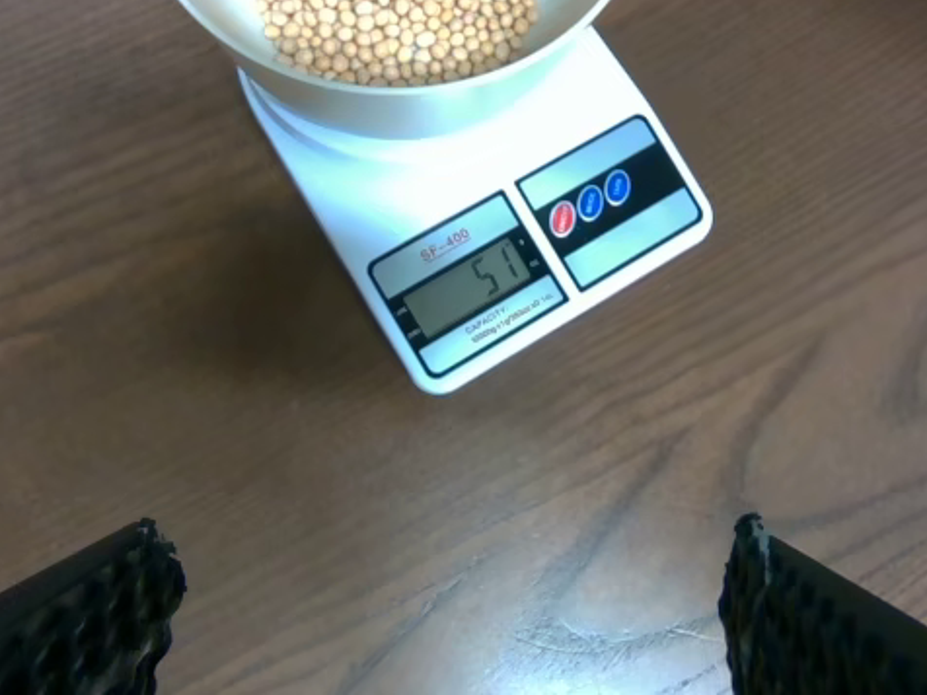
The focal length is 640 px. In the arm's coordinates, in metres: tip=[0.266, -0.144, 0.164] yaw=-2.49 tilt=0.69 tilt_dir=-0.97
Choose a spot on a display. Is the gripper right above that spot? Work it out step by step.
Display: pixel (493, 273)
Spot straight below the gripper: (435, 522)
Offset right in the picture: about 0.022 m
Offset up in the picture: about 0.104 m
Picture right, in the arm's axes = (cos(yaw), sin(yaw)) = (cos(-2.49), sin(-2.49)) = (-0.795, -0.606)
Picture up, in the arm's axes = (-sin(yaw), cos(yaw)) = (0.606, -0.795)
Move = offset right * picture right + offset up * picture up = 0.022 * (-0.795, -0.606) + 0.104 * (0.606, -0.795) = (0.046, -0.096) m
New position = tip + move = (0.266, -0.144) + (0.046, -0.096) = (0.312, -0.240) m
Distance to move = sqrt(0.046^2 + (-0.096)^2) = 0.106 m
Lined up (within 0.02 m)? 0.106 >= 0.02, so no
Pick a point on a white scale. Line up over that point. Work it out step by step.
White scale: pixel (497, 220)
Spot straight below the gripper: (435, 522)
Offset right in the picture: about 0.024 m
Offset up in the picture: about 0.125 m
Picture right, in the arm's axes = (cos(yaw), sin(yaw)) = (cos(-2.49), sin(-2.49)) = (-0.795, -0.606)
Picture up, in the arm's axes = (-sin(yaw), cos(yaw)) = (0.606, -0.795)
Move = offset right * picture right + offset up * picture up = 0.024 * (-0.795, -0.606) + 0.125 * (0.606, -0.795) = (0.057, -0.114) m
New position = tip + move = (0.266, -0.144) + (0.057, -0.114) = (0.323, -0.258) m
Distance to move = sqrt(0.057^2 + (-0.114)^2) = 0.127 m
Lined up already (within 0.02 m)? 0.127 >= 0.02, so no
